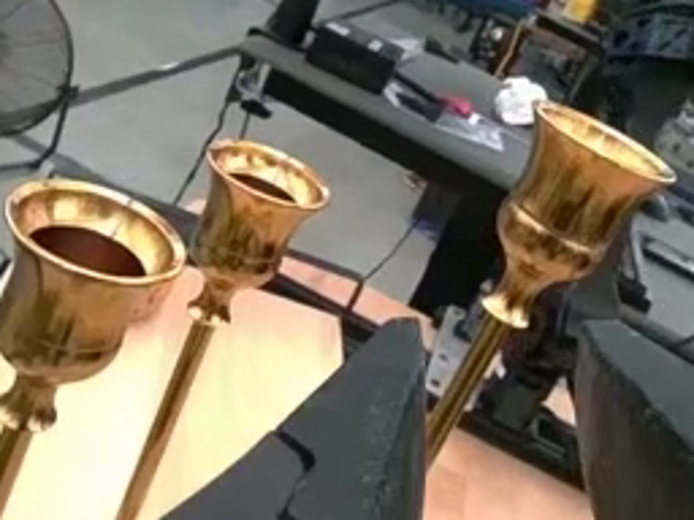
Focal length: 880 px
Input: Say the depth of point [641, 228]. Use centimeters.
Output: About 136.5 cm.
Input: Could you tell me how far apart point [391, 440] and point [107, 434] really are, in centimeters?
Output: About 35.5 cm.
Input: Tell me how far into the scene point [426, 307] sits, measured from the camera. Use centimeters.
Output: About 111.3 cm.
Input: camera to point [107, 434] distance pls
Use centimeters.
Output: About 40.6 cm.
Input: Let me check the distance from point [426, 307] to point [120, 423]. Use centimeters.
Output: About 72.8 cm.
